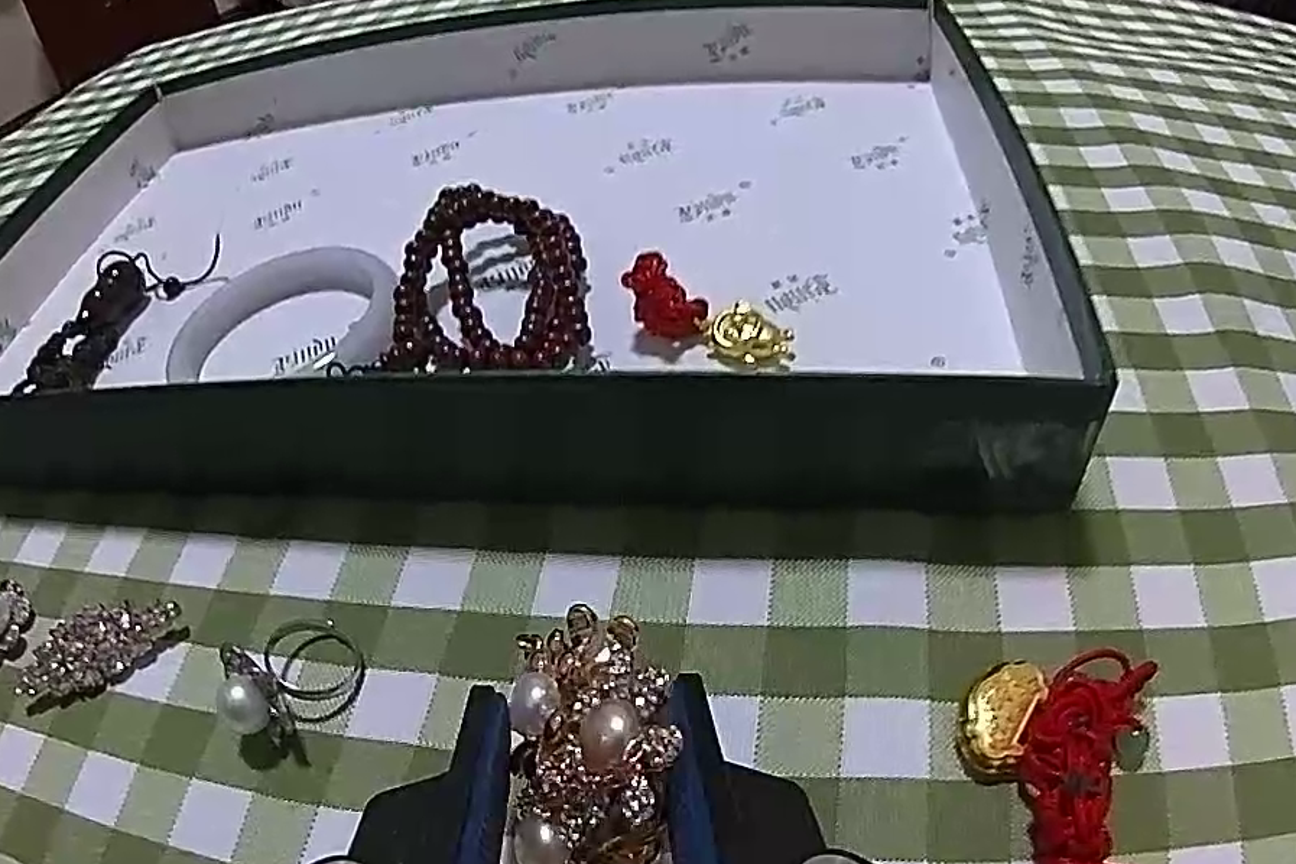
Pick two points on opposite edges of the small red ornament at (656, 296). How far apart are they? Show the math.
Physical span ≈ 2.1 cm
Edges: (630, 269), (694, 336)
Apparent span = √((694 − 630)² + (336 − 269)²) = 93 px
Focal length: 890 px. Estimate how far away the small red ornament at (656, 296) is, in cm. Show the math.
Distance from the camera = focal length × physical span / apparent span = 890 × 2.1 / 93 = 20.1 cm
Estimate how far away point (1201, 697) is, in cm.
12.7
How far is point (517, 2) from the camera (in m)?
0.469
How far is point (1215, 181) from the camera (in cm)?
22.8
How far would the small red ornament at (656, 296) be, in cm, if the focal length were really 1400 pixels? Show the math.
Distance from the camera = focal length × physical span / apparent span = 1400 × 2.1 / 93 = 31.6 cm
